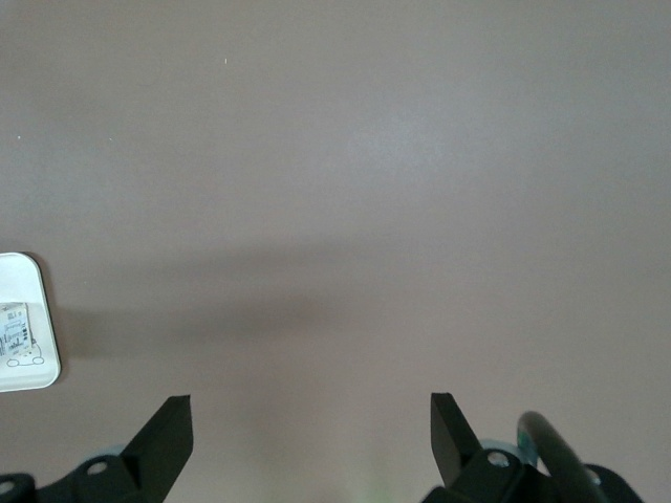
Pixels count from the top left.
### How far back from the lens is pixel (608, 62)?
About 0.558 m

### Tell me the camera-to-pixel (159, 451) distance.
About 0.123 m

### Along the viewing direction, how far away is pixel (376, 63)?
About 0.565 m

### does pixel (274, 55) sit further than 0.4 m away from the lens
Yep

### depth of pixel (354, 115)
About 0.577 m

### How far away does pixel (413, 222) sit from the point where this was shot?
About 0.599 m

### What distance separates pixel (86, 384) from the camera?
About 0.650 m

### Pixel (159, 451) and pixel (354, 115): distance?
About 0.527 m

